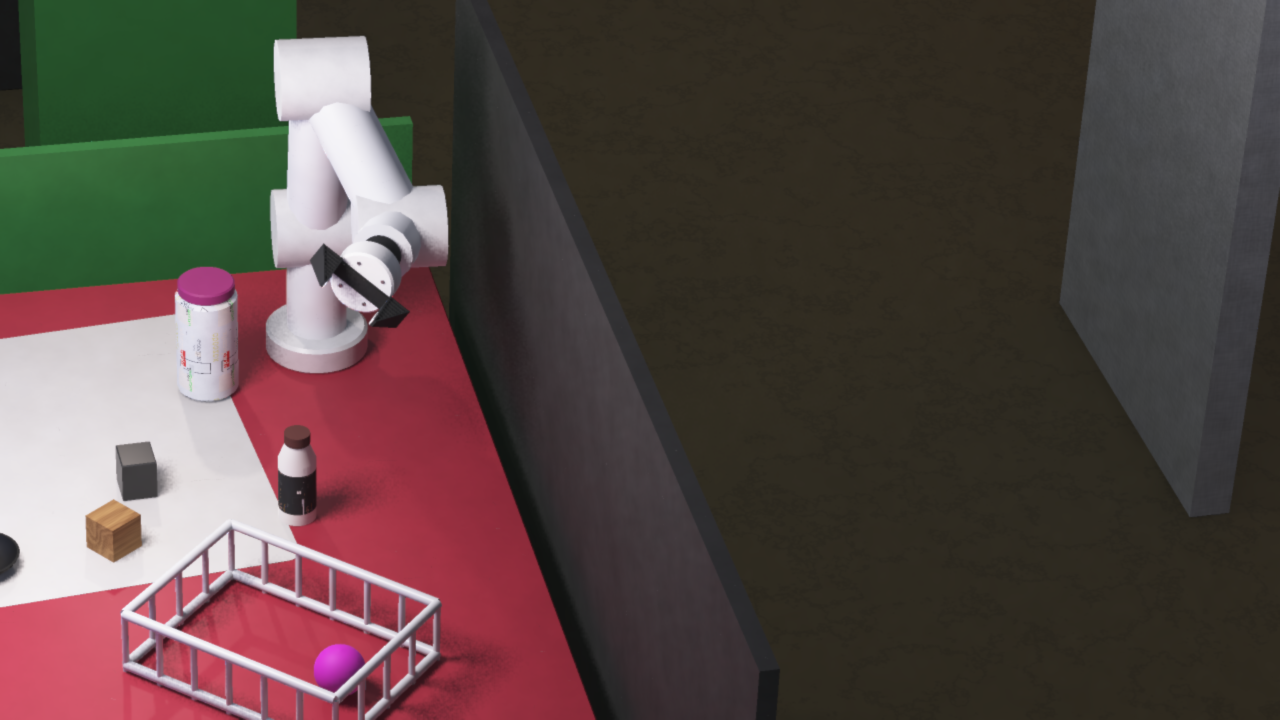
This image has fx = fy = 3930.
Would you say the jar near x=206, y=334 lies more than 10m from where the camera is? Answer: No
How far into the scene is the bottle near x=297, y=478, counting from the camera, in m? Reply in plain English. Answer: Roughly 4.48m.
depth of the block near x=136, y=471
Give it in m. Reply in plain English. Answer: That's 4.52m.
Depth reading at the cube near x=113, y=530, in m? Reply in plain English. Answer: Its depth is about 4.41m.
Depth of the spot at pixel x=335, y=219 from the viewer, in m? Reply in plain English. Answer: Looks like 4.68m.
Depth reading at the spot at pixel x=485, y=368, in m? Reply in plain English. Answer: It's 4.87m away.
